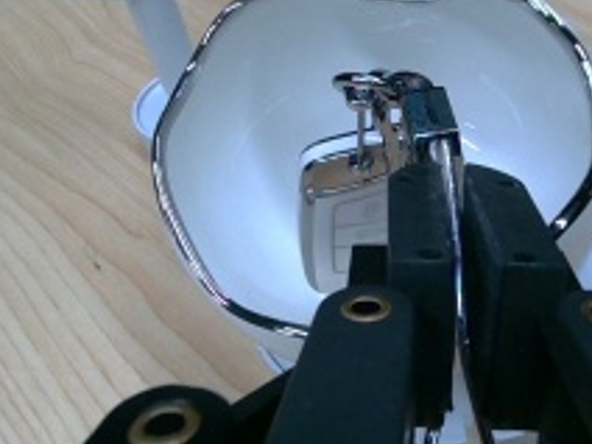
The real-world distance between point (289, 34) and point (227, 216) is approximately 6 centimeters.
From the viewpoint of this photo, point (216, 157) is 21 centimeters away.
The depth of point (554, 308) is 7 centimeters.
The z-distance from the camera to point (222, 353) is 24 centimeters.
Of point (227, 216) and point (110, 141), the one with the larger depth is point (110, 141).
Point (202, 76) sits 20 centimeters from the camera.
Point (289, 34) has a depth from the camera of 21 centimeters.
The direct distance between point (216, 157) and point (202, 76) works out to 3 centimeters.
